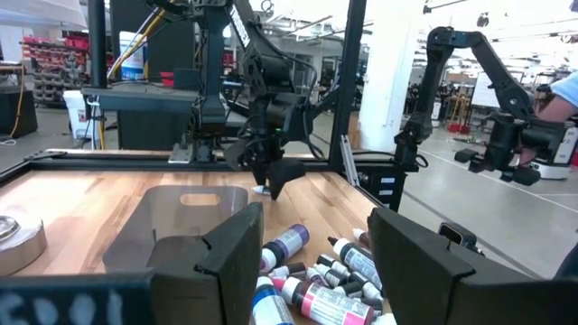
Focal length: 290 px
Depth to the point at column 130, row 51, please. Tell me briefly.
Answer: Close to 1.36 m.
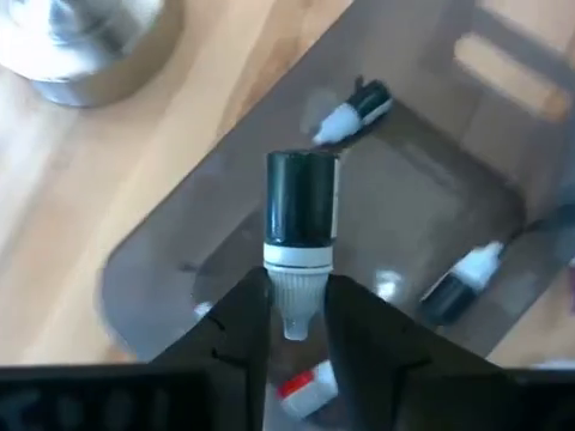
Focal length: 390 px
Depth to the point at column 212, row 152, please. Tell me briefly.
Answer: Close to 0.24 m.
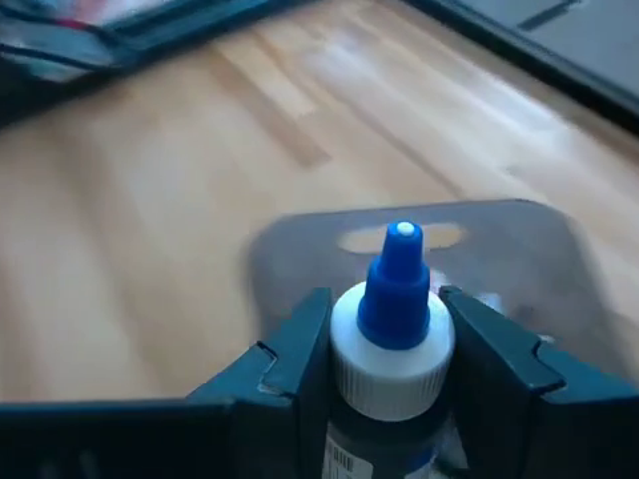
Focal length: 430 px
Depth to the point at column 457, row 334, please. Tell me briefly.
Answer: Close to 0.09 m.
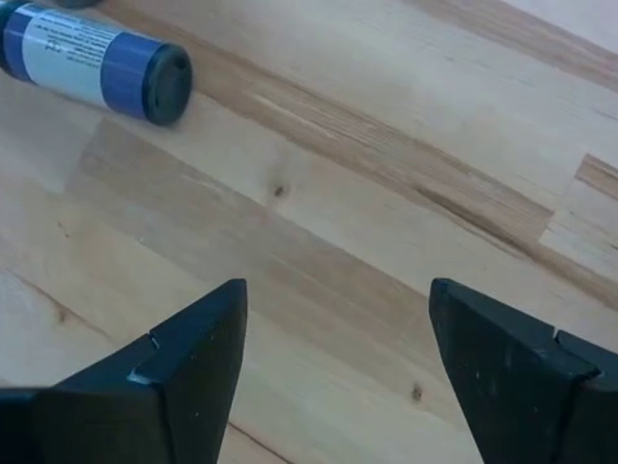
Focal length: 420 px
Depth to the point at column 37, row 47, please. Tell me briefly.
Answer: Close to 0.17 m.
